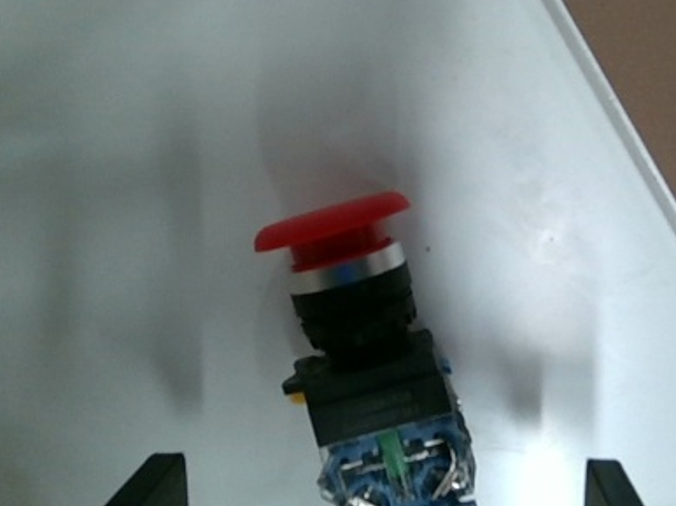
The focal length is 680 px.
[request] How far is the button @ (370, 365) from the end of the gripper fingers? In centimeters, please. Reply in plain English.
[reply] Distance from the claw tips to the button @ (370, 365) is estimated at 2.9 centimetres.
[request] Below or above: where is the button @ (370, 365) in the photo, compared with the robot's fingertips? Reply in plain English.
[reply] In the photo, the button @ (370, 365) is above the robot's fingertips.
